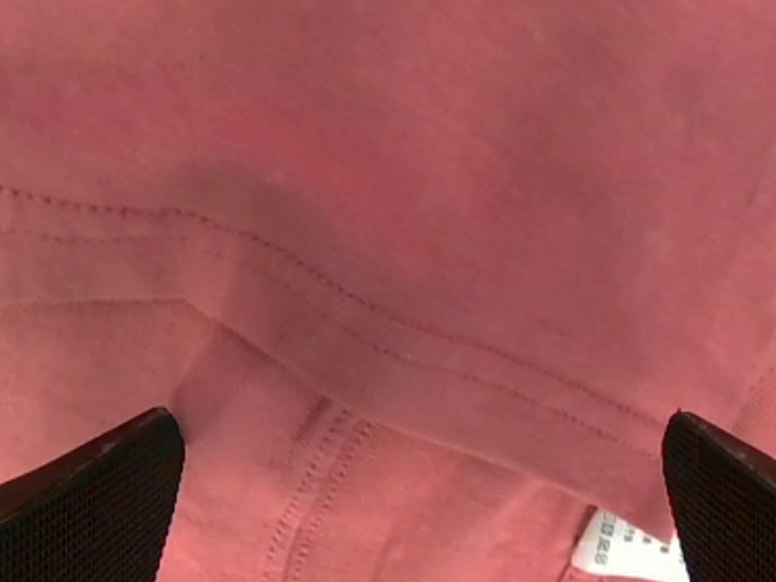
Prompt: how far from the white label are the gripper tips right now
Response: 0.066 m

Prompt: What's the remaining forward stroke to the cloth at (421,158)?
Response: 0.033 m

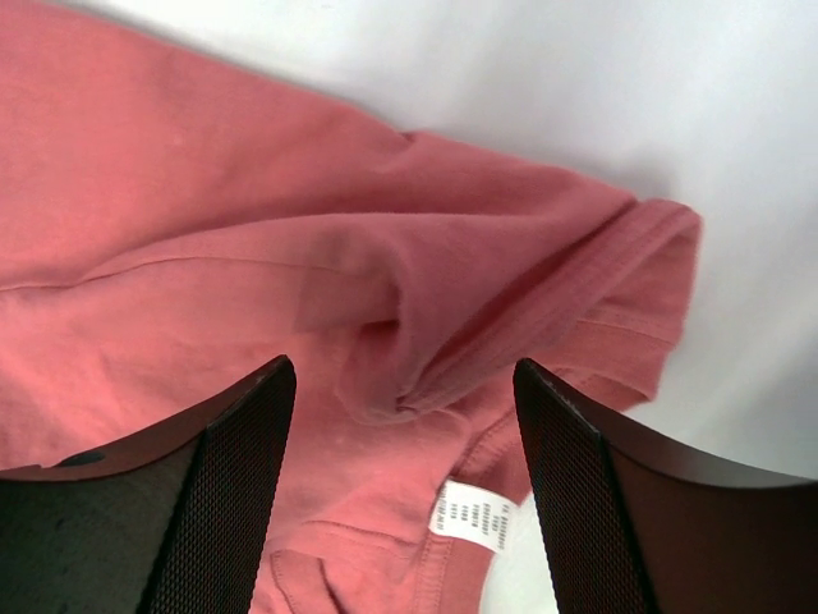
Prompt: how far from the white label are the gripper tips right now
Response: 0.076 m

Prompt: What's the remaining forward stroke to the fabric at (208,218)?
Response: 0.042 m

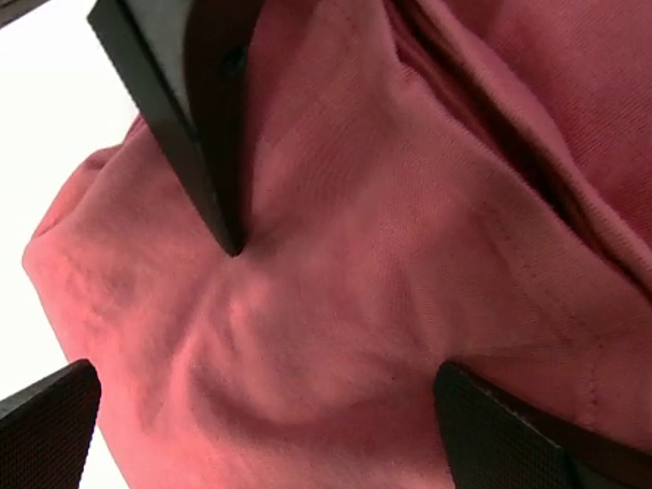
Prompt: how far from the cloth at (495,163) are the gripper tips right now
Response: 0.075 m

